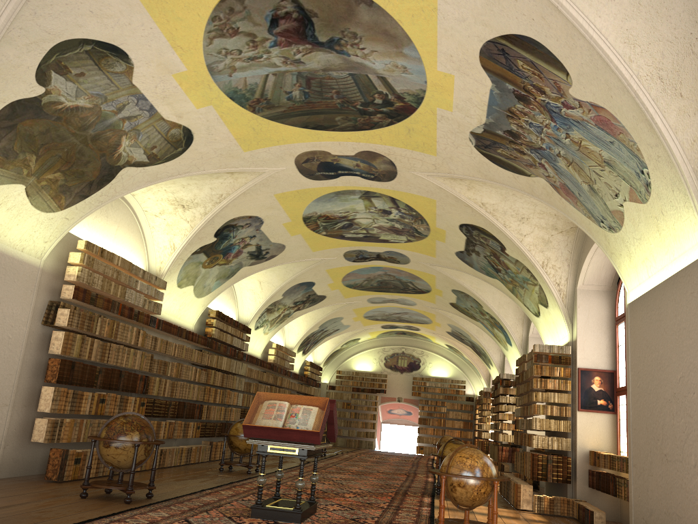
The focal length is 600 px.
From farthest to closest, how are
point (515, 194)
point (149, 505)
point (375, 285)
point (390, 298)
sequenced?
point (390, 298), point (375, 285), point (515, 194), point (149, 505)

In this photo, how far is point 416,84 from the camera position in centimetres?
1034

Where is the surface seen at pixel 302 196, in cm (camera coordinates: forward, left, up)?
(1621, 125, 209)

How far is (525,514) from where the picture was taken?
13.3 metres

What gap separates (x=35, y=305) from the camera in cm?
1204

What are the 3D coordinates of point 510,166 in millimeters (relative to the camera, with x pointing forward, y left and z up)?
(11478, -3062, 2048)

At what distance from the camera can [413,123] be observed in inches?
461

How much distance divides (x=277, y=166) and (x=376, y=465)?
559 inches

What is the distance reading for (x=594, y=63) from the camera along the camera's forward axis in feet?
24.7

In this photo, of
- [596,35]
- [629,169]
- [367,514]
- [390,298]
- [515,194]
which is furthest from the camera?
[390,298]

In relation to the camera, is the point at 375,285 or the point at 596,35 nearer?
the point at 596,35

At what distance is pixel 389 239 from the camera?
64.5 feet

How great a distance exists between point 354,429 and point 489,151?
31004 millimetres

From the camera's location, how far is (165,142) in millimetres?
12182

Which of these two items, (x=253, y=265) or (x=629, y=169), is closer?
(x=629, y=169)

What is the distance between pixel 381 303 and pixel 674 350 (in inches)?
879

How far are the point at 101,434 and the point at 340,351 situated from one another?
30.8 metres

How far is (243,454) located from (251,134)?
904 cm

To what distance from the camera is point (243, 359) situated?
2305cm

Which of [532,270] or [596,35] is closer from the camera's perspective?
[596,35]

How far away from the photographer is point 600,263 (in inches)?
553

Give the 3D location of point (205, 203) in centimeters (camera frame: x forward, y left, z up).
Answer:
(1550, 368, 180)

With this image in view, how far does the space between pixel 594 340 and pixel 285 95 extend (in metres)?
9.10
